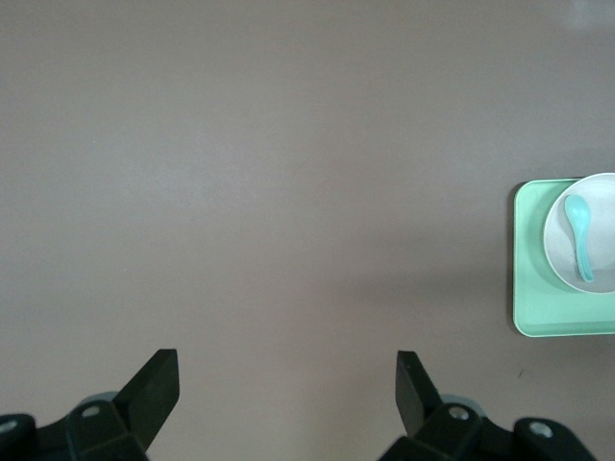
**Work out whether the spot at pixel (115, 399) or the spot at pixel (398, 79) is the more distant one.**
the spot at pixel (398, 79)

**Measure the straight-line distance from the tray @ (537, 299) to the spot at pixel (131, 240).**
69.5 centimeters

**What's the as-the-crow-flies distance from the spot at pixel (261, 195) to the spot at pixel (36, 60)?**
42.1 centimeters

